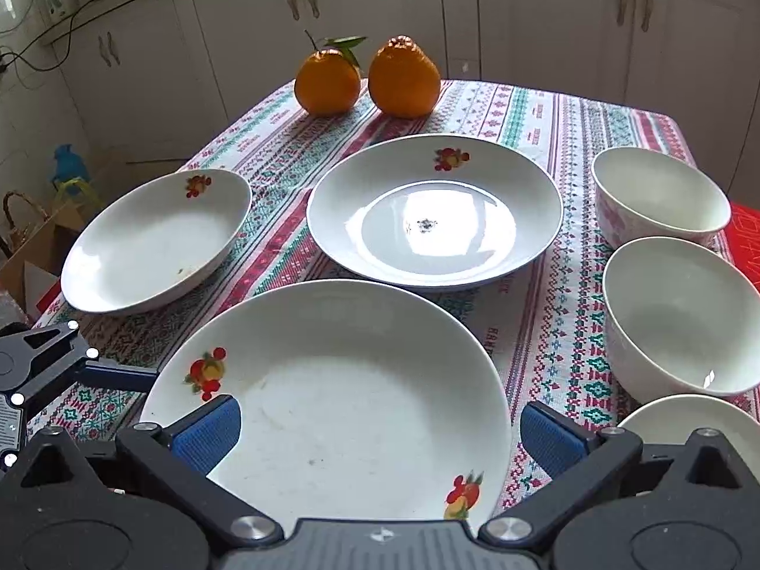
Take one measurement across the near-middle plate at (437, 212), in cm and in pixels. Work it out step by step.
True size ≈ 17.7 cm
Edge pixels: (307, 211), (561, 211)
Size in the image = 561 - 307 = 254 px
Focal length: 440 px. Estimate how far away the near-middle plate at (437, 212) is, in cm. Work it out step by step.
Distance = focal length · true size / size in the image = 440 · 17.7 / 254 = 30.7 cm
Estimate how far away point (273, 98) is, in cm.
55.0
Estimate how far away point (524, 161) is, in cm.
31.7
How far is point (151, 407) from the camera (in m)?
0.199
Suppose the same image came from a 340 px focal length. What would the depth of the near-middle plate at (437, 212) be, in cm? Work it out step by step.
Distance = focal length · true size / size in the image = 340 · 17.7 / 254 = 23.7 cm
